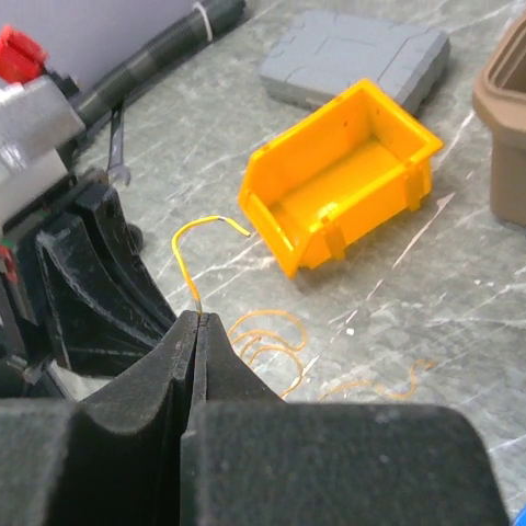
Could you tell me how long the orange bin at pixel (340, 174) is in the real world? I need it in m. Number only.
0.184

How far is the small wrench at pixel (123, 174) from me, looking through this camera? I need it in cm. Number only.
67.7

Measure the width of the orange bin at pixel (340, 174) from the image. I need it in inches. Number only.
5.1

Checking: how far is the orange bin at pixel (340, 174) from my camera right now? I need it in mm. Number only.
534

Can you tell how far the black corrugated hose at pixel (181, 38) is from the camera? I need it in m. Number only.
0.711

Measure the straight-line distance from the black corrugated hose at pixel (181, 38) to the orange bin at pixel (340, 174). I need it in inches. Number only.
13.9

